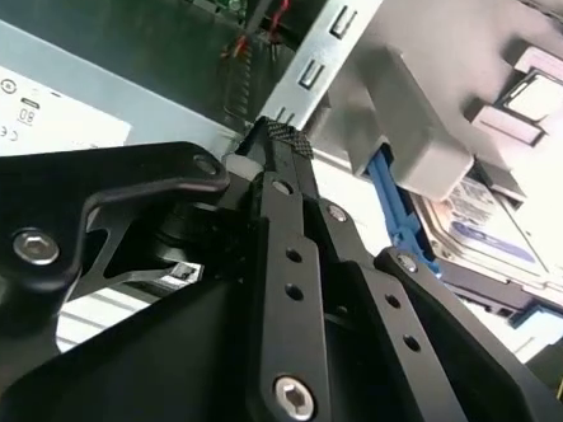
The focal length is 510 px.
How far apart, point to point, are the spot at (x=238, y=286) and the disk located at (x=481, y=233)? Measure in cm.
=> 24.8
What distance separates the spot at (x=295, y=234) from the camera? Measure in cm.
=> 10.1
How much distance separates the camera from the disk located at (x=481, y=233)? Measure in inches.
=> 12.1
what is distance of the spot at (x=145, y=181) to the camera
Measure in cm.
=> 9.6
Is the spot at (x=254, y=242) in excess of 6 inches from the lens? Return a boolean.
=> False
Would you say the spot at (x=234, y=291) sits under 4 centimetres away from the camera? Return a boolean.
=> False
